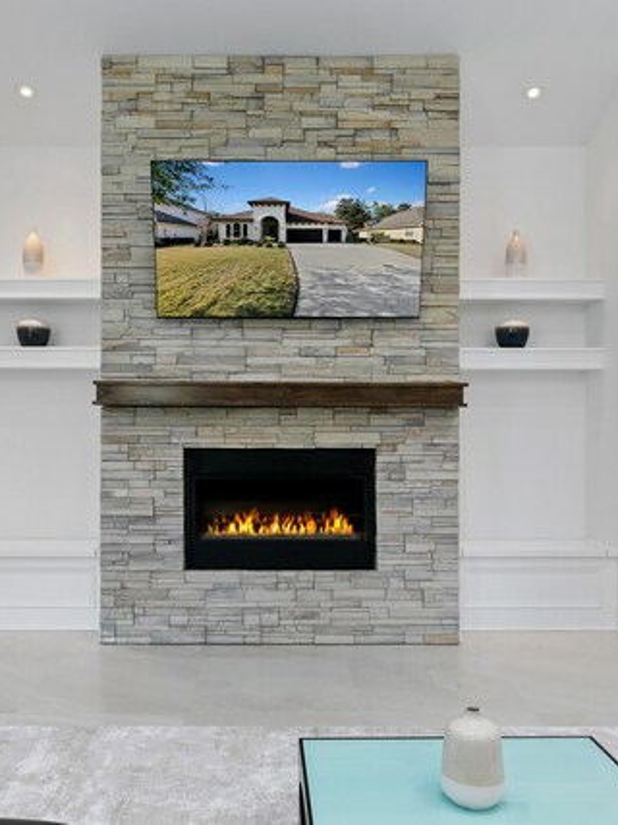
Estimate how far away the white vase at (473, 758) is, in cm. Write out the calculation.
Edge pixels: (473, 706), (472, 810)
Real size ~ 21.7 cm
Size in the image = sqrt((473 - 472)**2 + (810 - 706)**2) = 104 px
Focal length ~ 790 px
Distance from the camera = focal length * real size / size in the image = 790 * 21.7 / 104 = 164.8 cm
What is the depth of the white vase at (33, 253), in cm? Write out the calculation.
Edge pixels: (33, 230), (33, 275)
Real size ~ 28.0 cm
Size in the image = 275 - 230 = 45 px
Distance from the camera = focal length * real size / size in the image = 790 * 28.0 / 45 = 491.6 cm
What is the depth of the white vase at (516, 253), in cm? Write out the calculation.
Edge pixels: (516, 229), (516, 276)
Real size ~ 29.7 cm
Size in the image = 276 - 229 = 47 px
Distance from the camera = focal length * real size / size in the image = 790 * 29.7 / 47 = 499.2 cm
